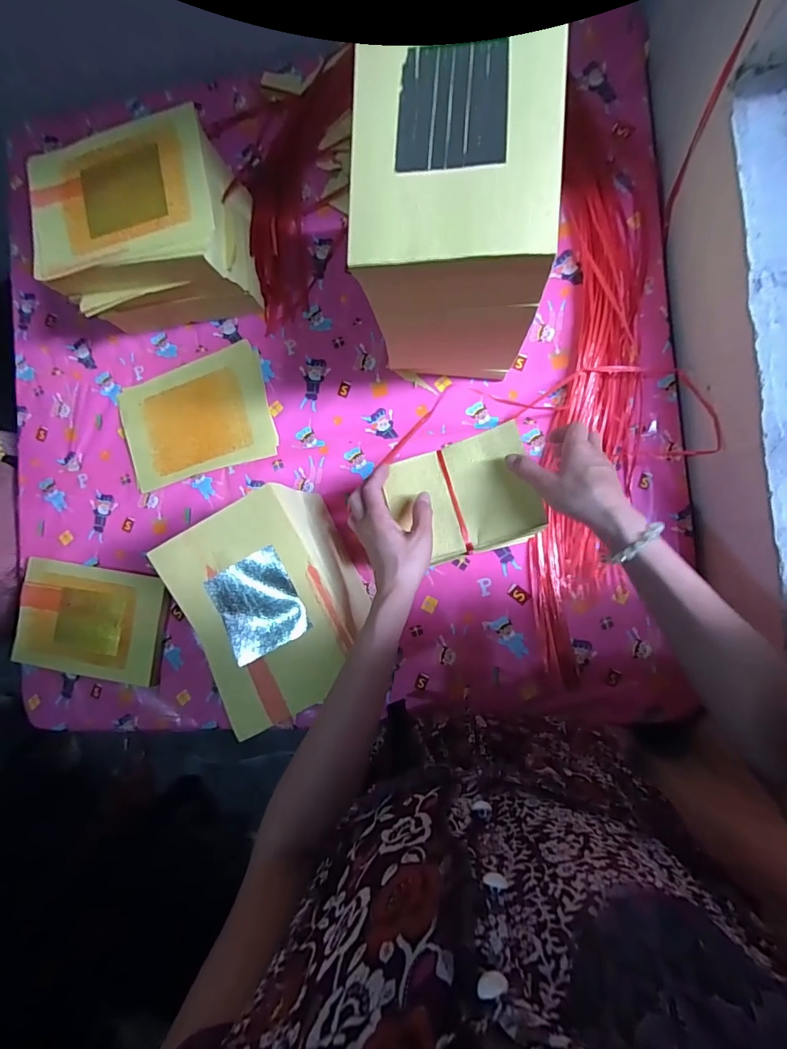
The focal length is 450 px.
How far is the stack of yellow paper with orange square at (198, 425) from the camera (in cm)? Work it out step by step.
Opposite edges: (123, 435), (266, 392)
Actual span ~ 22.7 cm
Span in pixels = sqrt((266 - 123)**2 + (435 - 392)**2) = 149 px
Depth = focal length * actual span / span in pixels = 450 * 22.7 / 149 = 68.6 cm
